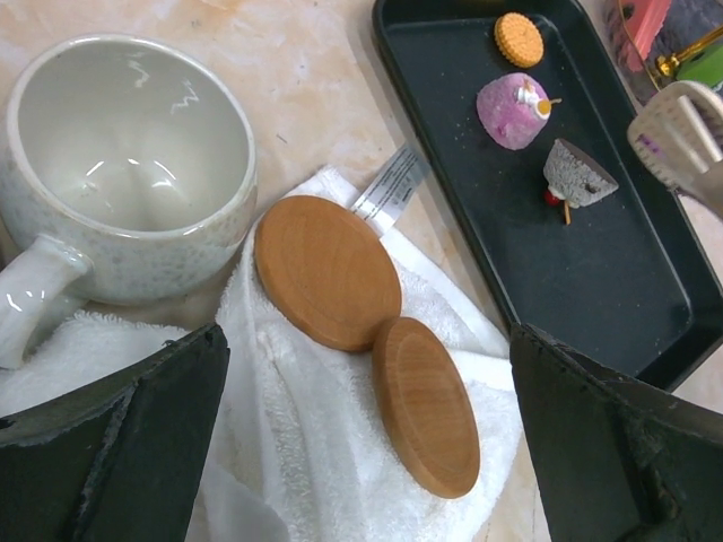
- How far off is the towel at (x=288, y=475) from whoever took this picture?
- 16.3 centimeters
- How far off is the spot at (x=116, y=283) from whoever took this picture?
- 17.5 centimeters
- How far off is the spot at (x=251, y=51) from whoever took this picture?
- 29.6 centimeters
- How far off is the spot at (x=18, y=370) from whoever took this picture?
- 16.2 centimeters
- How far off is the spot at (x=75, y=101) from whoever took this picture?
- 18.7 centimeters
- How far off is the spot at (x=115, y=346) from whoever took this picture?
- 17.0 centimeters
